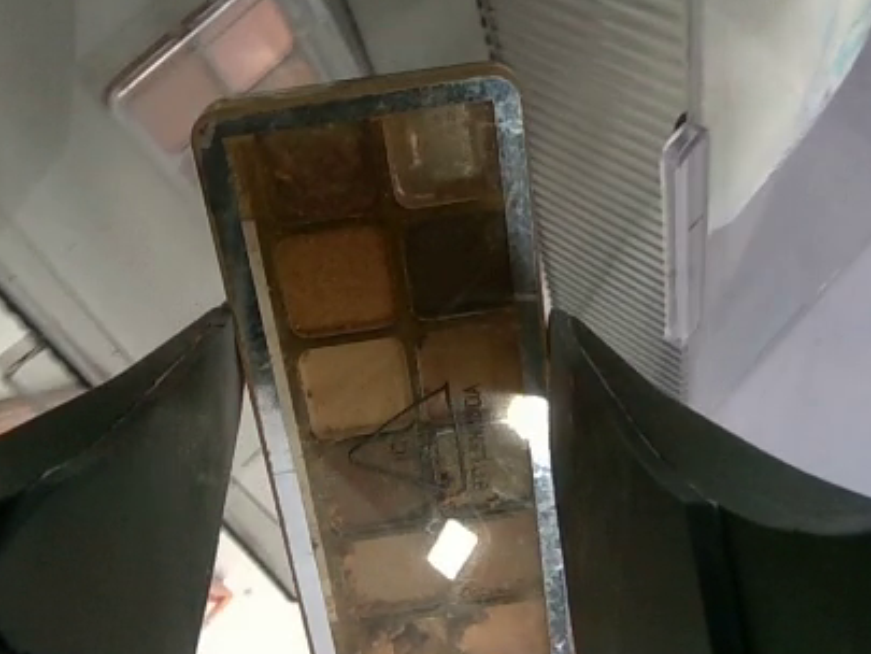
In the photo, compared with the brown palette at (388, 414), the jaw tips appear higher.
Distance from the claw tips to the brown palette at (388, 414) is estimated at 1.6 centimetres.
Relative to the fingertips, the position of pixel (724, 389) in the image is lower.
